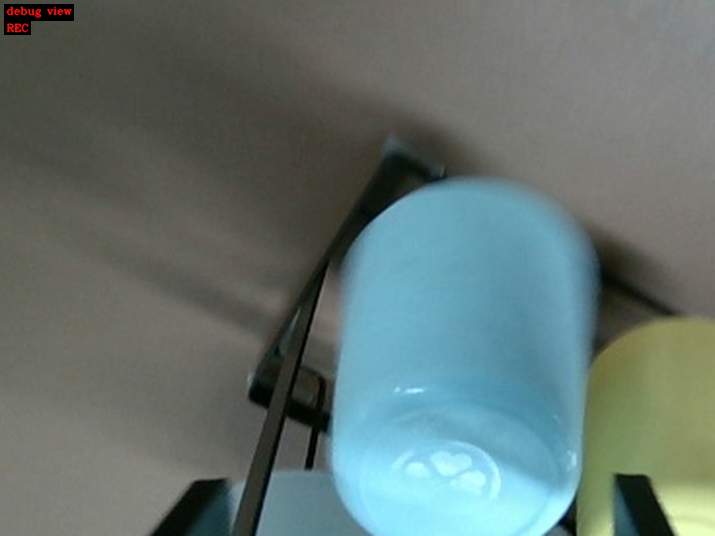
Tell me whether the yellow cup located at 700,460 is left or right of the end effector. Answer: Right.
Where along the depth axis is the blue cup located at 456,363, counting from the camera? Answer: 17.7 centimetres.
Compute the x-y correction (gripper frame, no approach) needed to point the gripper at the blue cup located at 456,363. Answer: Right: 0.7 centimetres; up: 2.6 centimetres.
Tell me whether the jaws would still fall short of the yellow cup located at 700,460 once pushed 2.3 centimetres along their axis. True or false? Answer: True.
